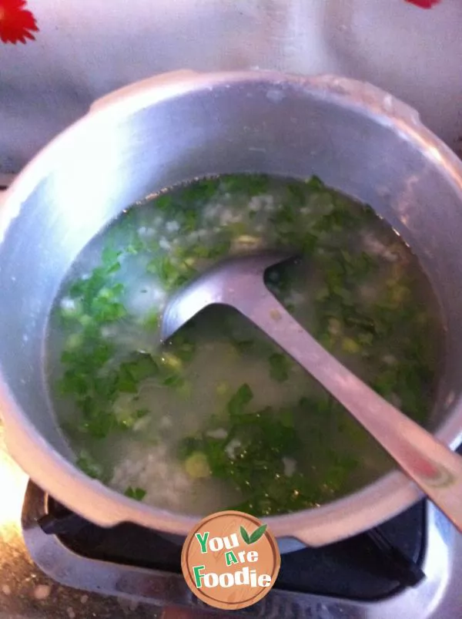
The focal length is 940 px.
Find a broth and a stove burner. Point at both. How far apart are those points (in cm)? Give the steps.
Broth: at (226, 363), depth: about 52.4 cm
Stove burner: at (296, 573), depth: about 46.8 cm
Offset across the image: about 10.7 cm
Depth offset = 52.4 - 46.8 = 5.6 cm
Distance = sqrt(offset across the image^2 + depth offset^2) = sqrt(10.7^2 + 5.6^2) = 12.1 cm
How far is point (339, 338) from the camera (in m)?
0.529
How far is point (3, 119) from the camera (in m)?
0.610
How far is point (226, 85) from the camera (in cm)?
51.9
